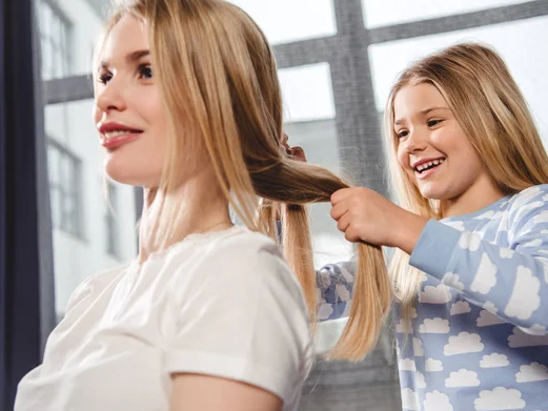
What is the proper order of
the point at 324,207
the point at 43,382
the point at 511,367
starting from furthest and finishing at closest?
the point at 324,207
the point at 511,367
the point at 43,382

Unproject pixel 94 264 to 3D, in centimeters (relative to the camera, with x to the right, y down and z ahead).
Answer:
(-44, 14, 161)

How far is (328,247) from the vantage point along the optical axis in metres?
1.45

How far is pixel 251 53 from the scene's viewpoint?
0.72 m

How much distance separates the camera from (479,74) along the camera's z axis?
114 centimetres

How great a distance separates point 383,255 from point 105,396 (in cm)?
42

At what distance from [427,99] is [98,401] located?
0.79 meters

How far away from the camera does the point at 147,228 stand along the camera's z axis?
0.72 metres

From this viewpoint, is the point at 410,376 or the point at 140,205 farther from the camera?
the point at 140,205

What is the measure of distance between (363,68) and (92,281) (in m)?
0.96

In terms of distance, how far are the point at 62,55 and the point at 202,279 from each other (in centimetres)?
131

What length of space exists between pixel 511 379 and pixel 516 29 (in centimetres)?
89

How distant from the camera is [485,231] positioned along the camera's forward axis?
1.08 m

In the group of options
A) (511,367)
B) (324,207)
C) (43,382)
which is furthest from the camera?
(324,207)

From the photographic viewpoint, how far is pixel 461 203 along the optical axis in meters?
1.16

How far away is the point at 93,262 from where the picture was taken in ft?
5.27

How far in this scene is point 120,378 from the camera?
0.56 metres

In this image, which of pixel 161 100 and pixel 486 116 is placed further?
pixel 486 116

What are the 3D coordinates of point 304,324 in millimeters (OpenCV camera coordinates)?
(26, 100, 557)

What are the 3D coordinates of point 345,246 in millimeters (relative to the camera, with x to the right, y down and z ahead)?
(156, 89, 1441)

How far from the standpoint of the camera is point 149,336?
563 mm

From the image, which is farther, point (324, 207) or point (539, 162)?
point (324, 207)

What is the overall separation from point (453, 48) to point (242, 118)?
0.66 metres
